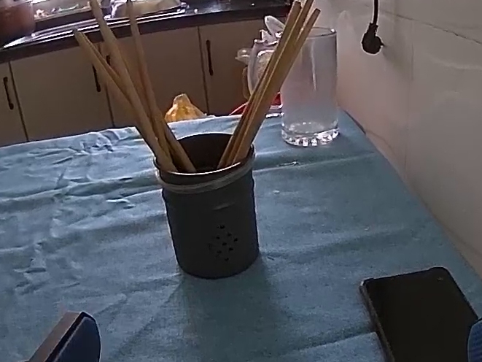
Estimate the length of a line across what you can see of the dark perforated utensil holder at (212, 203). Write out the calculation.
Physical size ≈ 12.5 cm
Edge pixels: (204, 133), (211, 278)
Size in pixels = √((211 - 204)² + (278 - 133)²) = 145 px
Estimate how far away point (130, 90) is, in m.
0.33
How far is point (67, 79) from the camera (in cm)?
148.6
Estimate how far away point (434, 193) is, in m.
0.68
